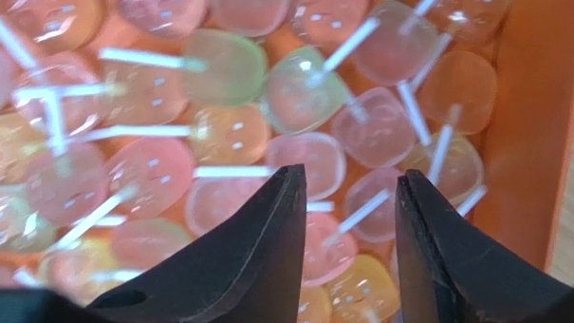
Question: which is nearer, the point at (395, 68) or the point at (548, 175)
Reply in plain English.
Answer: The point at (548, 175), it seems.

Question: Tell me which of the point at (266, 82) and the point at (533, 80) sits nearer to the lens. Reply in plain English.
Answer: The point at (533, 80) is nearer the lens.

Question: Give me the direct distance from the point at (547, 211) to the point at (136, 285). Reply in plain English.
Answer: Best guess: 9.0 centimetres.

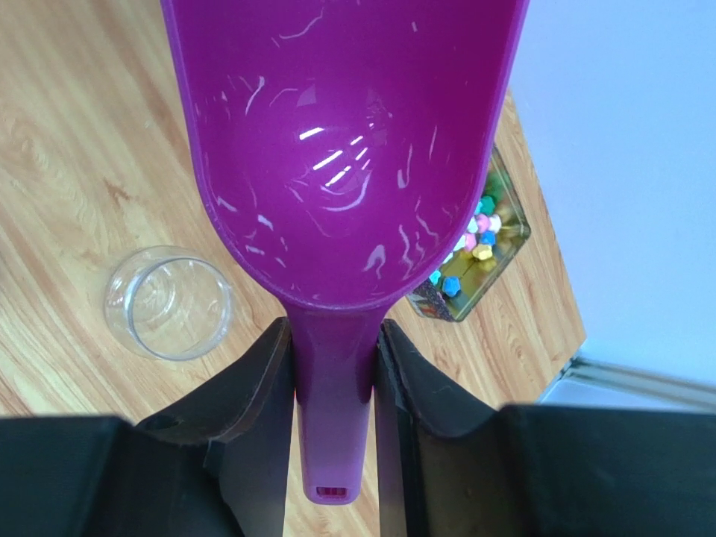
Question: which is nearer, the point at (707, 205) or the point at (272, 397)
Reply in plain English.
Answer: The point at (272, 397), it seems.

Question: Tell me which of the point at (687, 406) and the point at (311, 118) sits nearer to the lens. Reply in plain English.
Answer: The point at (311, 118) is nearer the lens.

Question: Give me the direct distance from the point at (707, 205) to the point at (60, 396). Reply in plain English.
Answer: Best guess: 66.9 centimetres.

